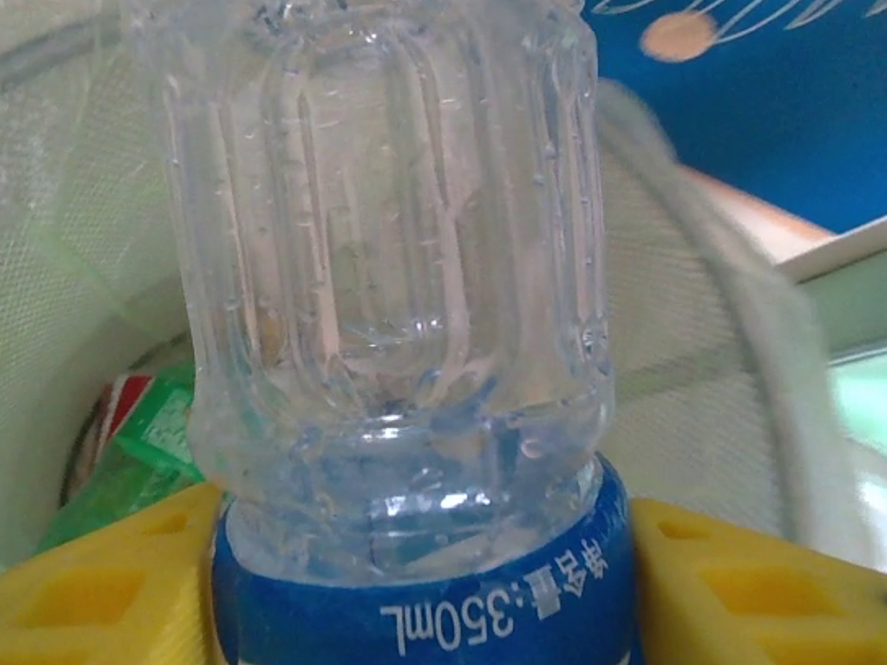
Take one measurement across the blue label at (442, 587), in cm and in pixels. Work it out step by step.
Real span ≈ 4.8 cm
Edge pixels: (214, 608), (634, 571)
Span in pixels = √((634 - 214)² + (608 - 571)²) = 422 px
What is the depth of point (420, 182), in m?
0.077
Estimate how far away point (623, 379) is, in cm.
24.4
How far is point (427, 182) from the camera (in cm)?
7.7
